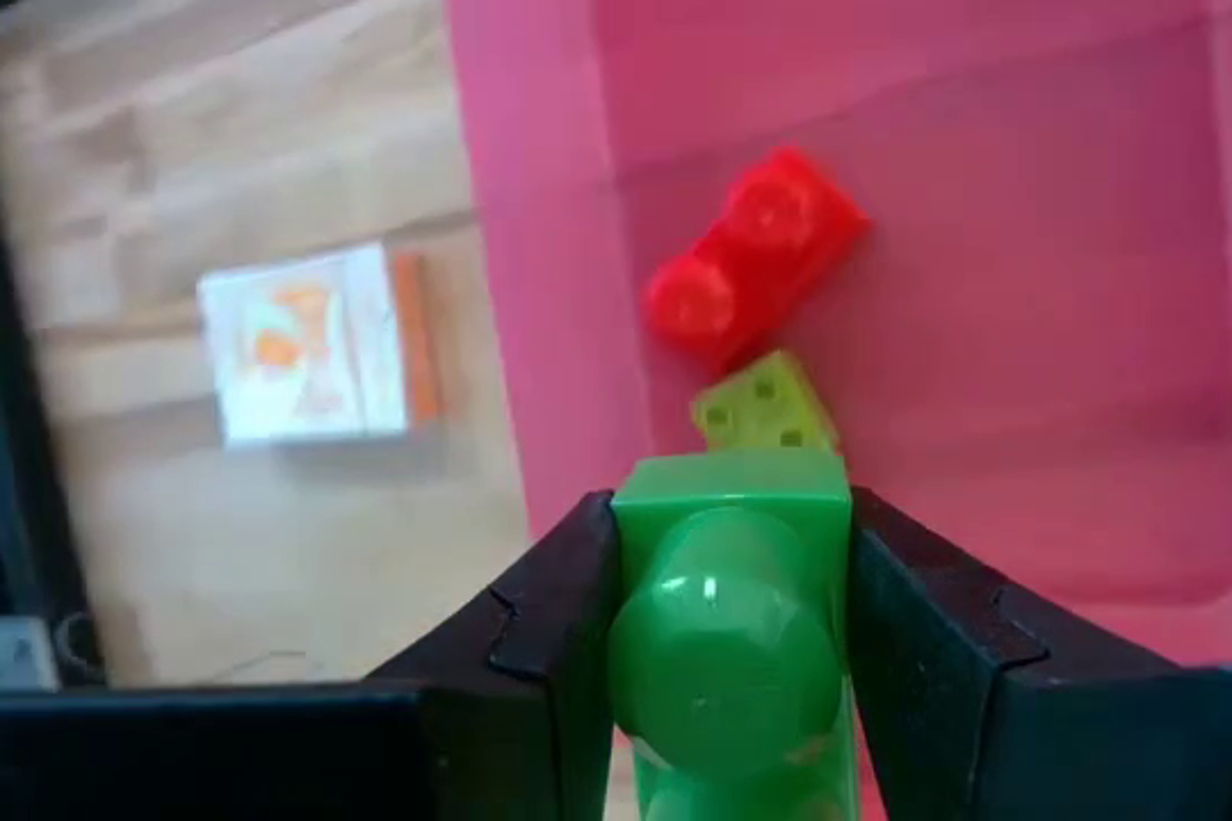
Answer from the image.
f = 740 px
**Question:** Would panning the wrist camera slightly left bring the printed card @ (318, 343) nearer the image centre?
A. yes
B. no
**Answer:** A

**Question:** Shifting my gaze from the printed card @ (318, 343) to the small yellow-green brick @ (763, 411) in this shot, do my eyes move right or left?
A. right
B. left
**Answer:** A

